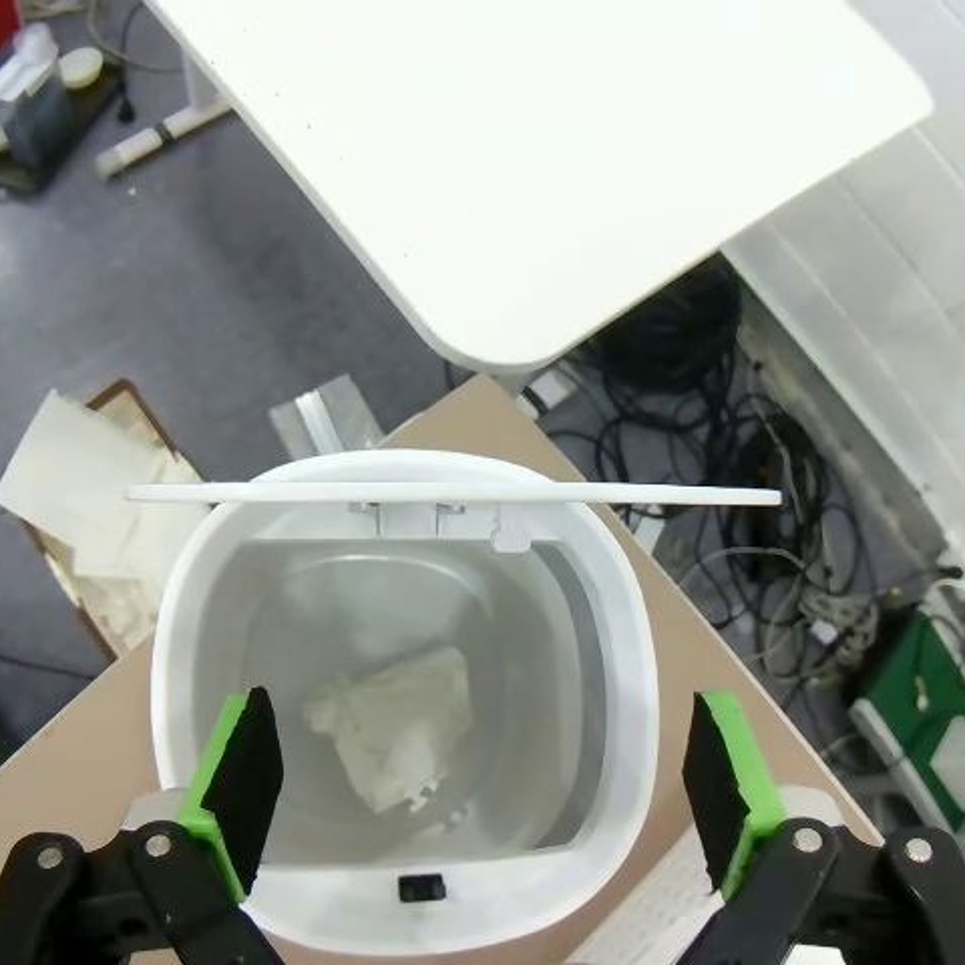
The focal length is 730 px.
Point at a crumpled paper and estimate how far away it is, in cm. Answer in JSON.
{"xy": [391, 724], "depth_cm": 29.1}
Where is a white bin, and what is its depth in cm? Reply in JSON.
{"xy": [191, 622], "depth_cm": 17.3}
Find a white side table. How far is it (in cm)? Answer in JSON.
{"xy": [523, 143], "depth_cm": 39.9}
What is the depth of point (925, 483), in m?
1.37
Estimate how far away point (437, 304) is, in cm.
36.0
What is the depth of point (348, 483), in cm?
17.9
